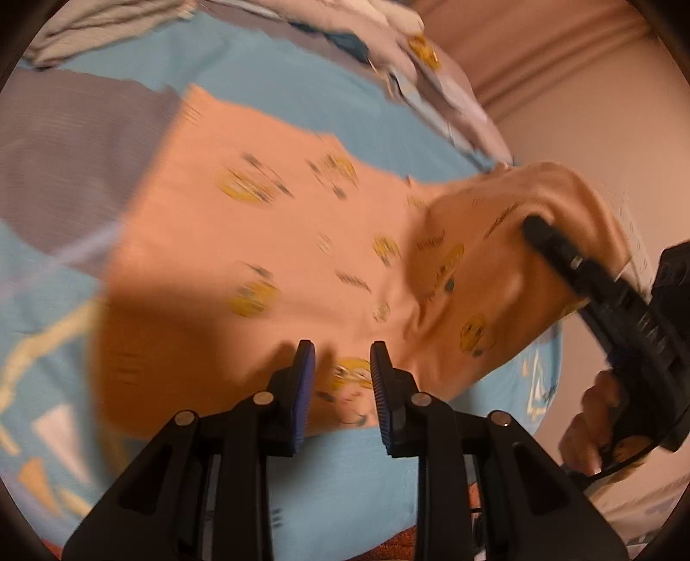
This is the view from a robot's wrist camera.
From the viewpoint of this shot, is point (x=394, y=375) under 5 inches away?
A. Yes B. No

A. Yes

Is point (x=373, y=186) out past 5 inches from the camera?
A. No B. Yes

B. Yes

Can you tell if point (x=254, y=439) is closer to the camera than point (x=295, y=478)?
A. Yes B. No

A. Yes

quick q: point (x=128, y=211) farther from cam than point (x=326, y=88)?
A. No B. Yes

A. No

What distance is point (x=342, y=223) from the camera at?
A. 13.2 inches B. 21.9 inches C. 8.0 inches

C. 8.0 inches

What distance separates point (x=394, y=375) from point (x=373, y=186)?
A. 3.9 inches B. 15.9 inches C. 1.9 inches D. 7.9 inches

D. 7.9 inches

